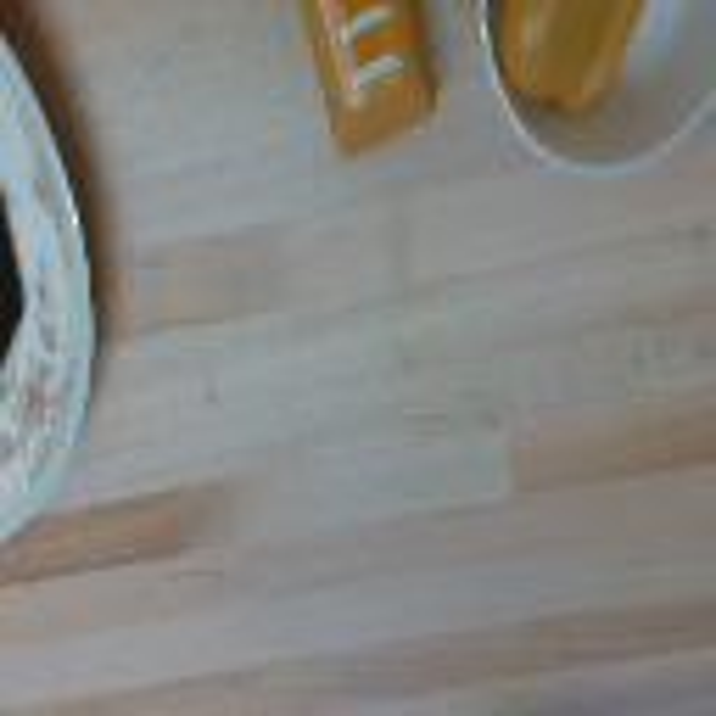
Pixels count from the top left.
Input: Of the spot at (601, 159) and the spot at (248, 427), is the latter farther from the camera?
Output: Yes
Input: Estimate how far from the lens the spot at (668, 539) is. Roughly is fine. Tell me briefly.
Output: The z-distance from the camera to the spot at (668, 539) is 16 in.
Input: camera to the spot at (567, 455) distance pls
Roughly is fine. Tell me briefly.
Output: The spot at (567, 455) has a depth from the camera of 15 in.
Input: Find the depth of the spot at (478, 282). Roughly is fine. Tell me briefly.
Output: The spot at (478, 282) is at a depth of 14 in.
Input: What's the distance from my viewpoint to the spot at (131, 383)? Roughly is fine. Tell me briefly.
Output: The spot at (131, 383) lies at roughly 15 in from the camera.
Input: What's the depth of the spot at (679, 388) in this frame? Roughly is fine. Tell me briefly.
Output: From the lens, the spot at (679, 388) is about 15 in away.
